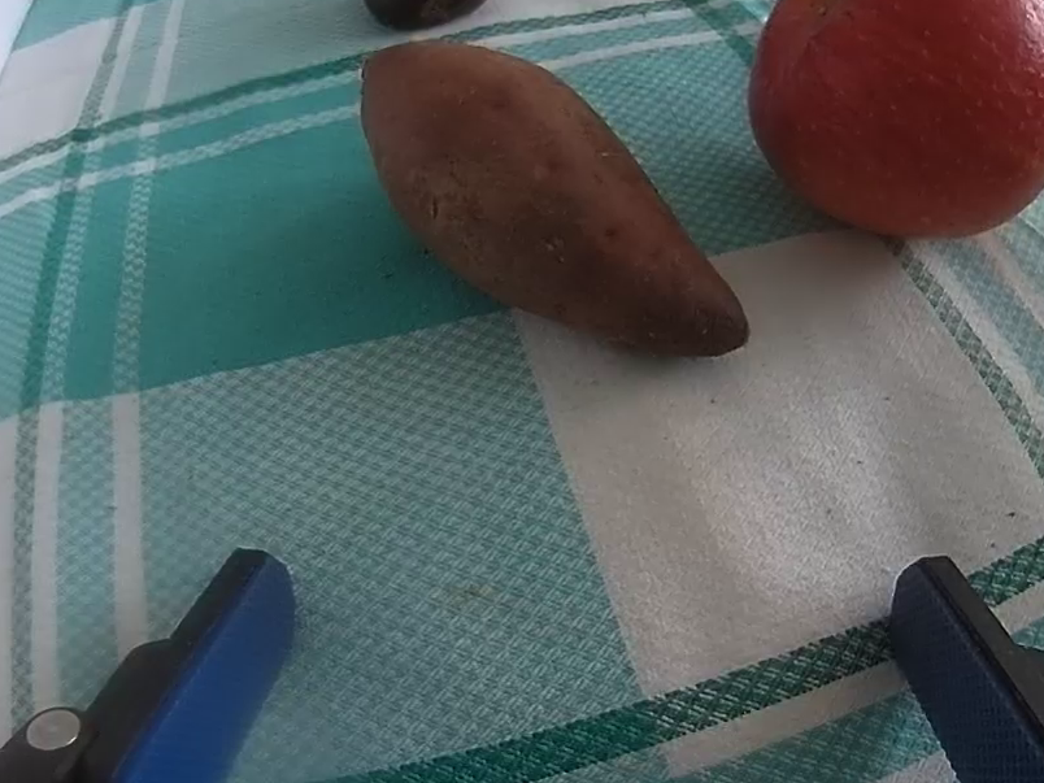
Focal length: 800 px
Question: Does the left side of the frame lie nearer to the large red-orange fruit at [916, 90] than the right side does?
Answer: no

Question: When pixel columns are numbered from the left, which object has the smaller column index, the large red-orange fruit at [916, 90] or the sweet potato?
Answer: the sweet potato

